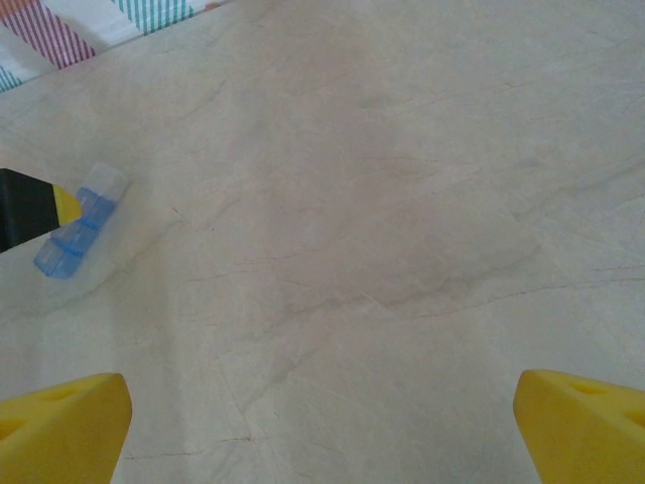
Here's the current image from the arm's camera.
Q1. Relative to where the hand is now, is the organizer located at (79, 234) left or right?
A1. For the organizer located at (79, 234), it's left.

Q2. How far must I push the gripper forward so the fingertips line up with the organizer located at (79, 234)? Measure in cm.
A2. 26.5cm along the approach axis.

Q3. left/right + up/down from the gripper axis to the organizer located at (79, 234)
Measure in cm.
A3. Move 22.6cm left and 8.2cm down.

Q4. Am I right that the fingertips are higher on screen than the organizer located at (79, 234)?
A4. No.

